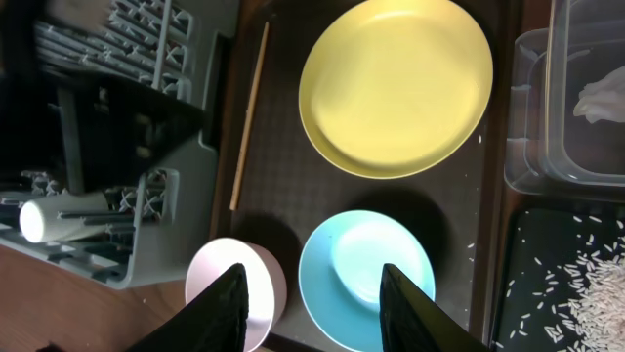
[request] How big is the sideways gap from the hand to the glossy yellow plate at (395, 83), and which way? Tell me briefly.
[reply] Around 8.5 centimeters to the right.
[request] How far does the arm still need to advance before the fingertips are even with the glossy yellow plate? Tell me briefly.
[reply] 25.6 centimeters more.
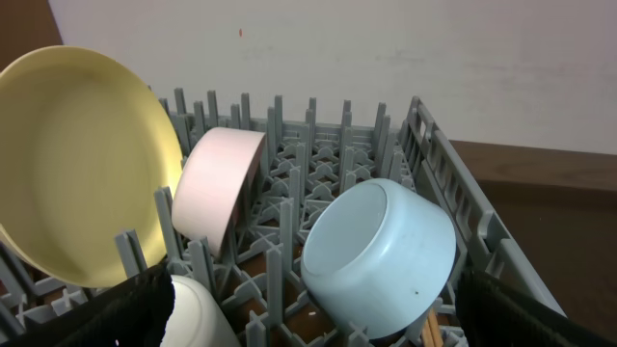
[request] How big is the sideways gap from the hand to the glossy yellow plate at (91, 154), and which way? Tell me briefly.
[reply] Around 18.0 centimeters to the left.
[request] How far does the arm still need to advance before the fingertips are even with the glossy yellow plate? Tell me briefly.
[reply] 16.5 centimeters more.
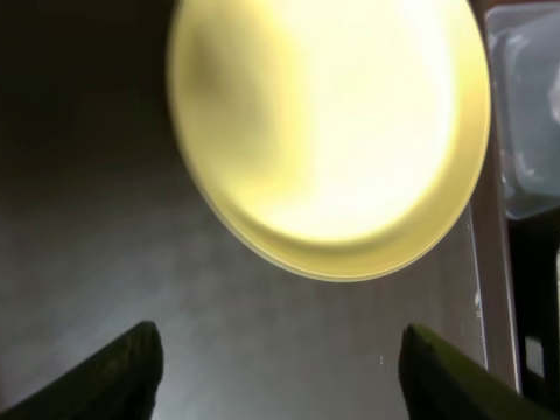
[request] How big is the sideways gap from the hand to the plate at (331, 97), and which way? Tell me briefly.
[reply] Around 3.2 centimeters to the right.
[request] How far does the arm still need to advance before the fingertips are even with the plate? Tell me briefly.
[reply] 14.7 centimeters more.
